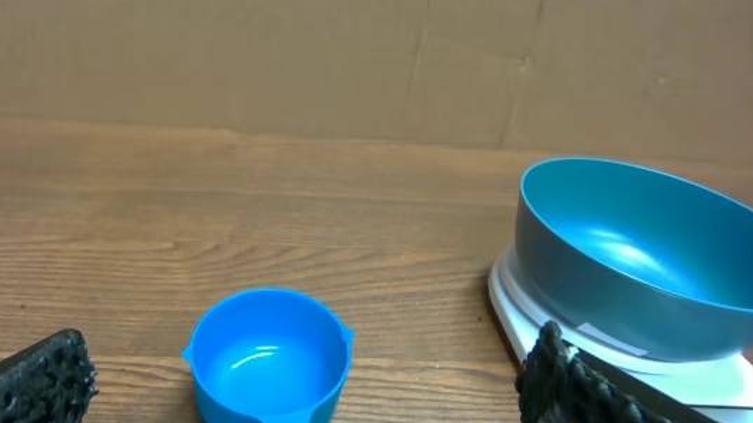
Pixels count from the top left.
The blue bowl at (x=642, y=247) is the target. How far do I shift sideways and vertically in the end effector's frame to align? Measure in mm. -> right: 257 millimeters / down: 123 millimeters
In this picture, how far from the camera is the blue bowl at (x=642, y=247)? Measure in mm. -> 358 millimeters
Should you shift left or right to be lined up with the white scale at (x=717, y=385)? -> right
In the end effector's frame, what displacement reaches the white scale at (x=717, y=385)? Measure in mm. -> right: 249 millimeters / down: 158 millimeters / forward: 131 millimeters
